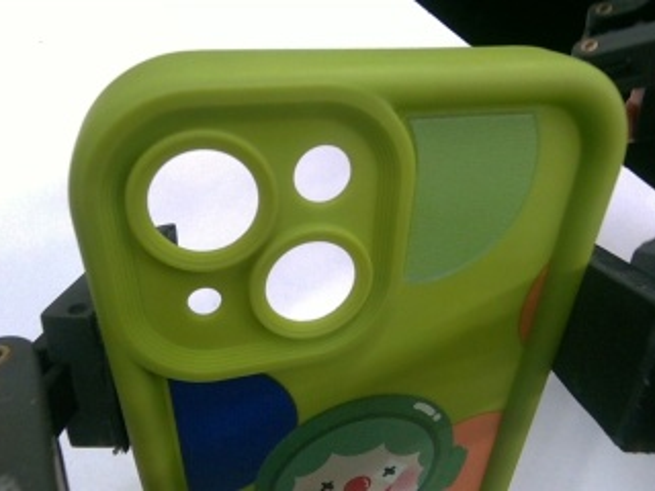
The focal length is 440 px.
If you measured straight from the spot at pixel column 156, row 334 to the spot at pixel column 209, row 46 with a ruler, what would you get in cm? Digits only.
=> 31.1
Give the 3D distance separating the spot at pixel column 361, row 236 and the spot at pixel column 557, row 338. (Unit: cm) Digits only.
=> 4.5
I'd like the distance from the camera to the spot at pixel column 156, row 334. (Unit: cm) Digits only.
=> 6.1
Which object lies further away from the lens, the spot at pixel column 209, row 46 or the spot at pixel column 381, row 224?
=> spot at pixel column 209, row 46
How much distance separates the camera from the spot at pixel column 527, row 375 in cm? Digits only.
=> 8.4
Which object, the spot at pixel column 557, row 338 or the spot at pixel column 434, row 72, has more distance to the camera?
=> spot at pixel column 557, row 338
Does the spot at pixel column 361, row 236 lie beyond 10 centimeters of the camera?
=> no
